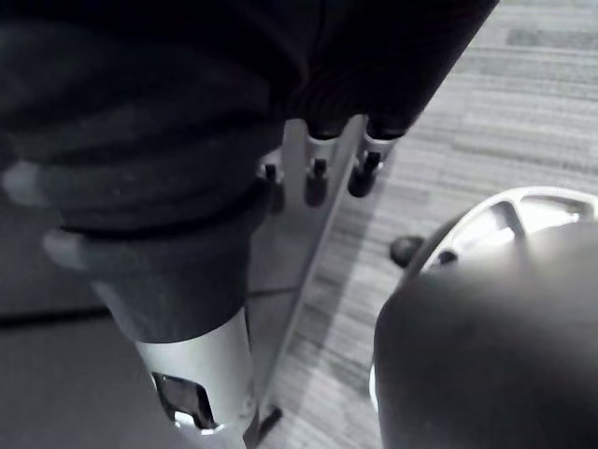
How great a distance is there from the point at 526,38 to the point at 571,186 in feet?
0.919

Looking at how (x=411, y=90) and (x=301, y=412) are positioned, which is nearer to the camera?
(x=411, y=90)

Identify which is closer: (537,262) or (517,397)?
(517,397)

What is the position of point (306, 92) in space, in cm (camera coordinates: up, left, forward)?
(3.7, -0.4, 7.5)

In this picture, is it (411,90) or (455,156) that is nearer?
(411,90)

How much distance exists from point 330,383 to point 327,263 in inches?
9.95

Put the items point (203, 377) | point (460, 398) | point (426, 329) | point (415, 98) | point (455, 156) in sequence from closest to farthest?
point (203, 377), point (415, 98), point (460, 398), point (426, 329), point (455, 156)

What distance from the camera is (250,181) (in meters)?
0.062

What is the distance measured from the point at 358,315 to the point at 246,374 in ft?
1.755

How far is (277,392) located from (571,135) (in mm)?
751

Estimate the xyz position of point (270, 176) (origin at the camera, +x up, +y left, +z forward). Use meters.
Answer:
(0.034, 0.013, 0.170)

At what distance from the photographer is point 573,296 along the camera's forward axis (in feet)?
0.425

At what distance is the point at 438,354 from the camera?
14.7 cm

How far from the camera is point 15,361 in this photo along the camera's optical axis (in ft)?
0.477

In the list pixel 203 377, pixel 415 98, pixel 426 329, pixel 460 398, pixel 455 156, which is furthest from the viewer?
pixel 455 156

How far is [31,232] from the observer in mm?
131

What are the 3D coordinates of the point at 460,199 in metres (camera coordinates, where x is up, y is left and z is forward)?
(0.062, -0.309, 0.523)

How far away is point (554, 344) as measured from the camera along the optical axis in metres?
0.115

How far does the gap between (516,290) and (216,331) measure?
156mm

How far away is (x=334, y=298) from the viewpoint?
61.0 centimetres

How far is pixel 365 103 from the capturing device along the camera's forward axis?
0.287 ft

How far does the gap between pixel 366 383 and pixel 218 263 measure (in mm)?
609

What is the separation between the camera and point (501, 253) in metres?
0.192
